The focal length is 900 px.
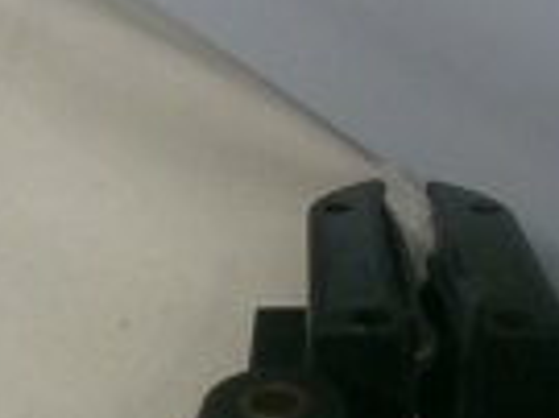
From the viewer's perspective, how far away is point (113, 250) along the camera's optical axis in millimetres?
119

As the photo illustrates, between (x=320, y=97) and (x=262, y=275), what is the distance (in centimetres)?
2.9

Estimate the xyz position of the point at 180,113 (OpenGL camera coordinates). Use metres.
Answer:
(-0.014, 0.013, -0.125)

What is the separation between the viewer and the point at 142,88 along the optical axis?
0.419ft

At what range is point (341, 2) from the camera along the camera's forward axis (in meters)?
0.142

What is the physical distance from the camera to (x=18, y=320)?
4.57 inches

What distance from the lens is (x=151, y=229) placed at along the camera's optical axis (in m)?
0.120

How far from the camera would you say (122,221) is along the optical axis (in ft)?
0.397

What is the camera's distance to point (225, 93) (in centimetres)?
12.4

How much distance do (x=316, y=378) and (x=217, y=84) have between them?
5.9 cm

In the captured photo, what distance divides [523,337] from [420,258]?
0.96 inches

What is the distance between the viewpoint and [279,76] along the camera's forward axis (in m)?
0.130

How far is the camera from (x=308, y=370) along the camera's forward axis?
79 mm

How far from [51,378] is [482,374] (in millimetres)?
58

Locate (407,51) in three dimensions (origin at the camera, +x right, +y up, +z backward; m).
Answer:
(0.020, 0.024, -0.137)

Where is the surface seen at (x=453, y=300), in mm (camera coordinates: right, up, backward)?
(16, -9, -84)

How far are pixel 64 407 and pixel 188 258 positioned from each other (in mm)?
24
